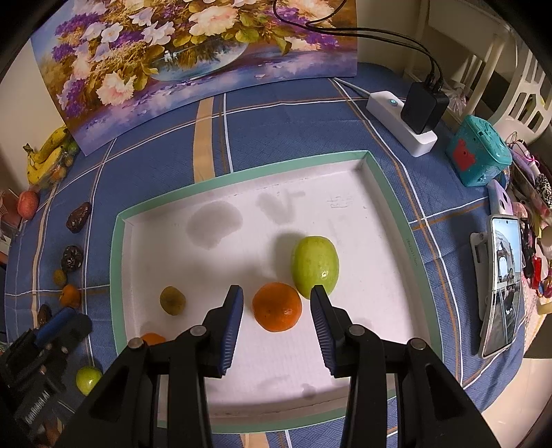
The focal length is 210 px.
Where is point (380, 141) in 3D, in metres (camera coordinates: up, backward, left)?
(0.128, -0.239, -0.143)

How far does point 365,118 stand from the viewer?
10.14 inches

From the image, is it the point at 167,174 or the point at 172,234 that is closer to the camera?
the point at 172,234

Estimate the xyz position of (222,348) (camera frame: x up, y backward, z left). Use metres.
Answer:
(-0.043, -0.071, 0.020)

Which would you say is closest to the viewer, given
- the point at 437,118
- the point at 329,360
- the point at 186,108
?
the point at 329,360

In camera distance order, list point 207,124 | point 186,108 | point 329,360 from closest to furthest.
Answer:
point 329,360, point 207,124, point 186,108

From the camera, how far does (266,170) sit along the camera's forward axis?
0.201 metres

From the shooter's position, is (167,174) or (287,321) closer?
(287,321)

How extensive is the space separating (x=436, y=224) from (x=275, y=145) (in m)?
0.214

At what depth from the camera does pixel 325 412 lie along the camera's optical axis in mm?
127

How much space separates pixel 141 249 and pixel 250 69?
0.324 meters

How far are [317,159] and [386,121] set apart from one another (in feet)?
0.508

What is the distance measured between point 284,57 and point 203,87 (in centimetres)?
14.8

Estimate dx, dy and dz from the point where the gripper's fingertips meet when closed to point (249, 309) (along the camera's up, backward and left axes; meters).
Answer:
(-0.028, -0.050, 0.024)

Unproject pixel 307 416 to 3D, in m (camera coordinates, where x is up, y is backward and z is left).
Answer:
(-0.150, -0.127, -0.027)

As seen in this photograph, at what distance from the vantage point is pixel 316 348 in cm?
16.2

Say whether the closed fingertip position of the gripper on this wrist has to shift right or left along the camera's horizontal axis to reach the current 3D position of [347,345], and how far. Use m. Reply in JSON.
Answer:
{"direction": "right", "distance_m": 0.026}

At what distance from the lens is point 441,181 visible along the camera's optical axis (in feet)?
0.684

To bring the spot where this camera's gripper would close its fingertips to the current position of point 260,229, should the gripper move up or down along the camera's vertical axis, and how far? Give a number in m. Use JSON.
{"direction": "up", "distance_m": 0.043}

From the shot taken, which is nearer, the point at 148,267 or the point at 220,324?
the point at 220,324

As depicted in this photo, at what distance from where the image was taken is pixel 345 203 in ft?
0.683

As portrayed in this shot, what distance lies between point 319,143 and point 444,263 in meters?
0.204

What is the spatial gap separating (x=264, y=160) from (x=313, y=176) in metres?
0.058

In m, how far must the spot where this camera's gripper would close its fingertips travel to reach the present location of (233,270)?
0.075

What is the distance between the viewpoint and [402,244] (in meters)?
0.176

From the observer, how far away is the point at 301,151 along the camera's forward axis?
233 mm

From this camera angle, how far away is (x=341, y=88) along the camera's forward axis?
288 millimetres
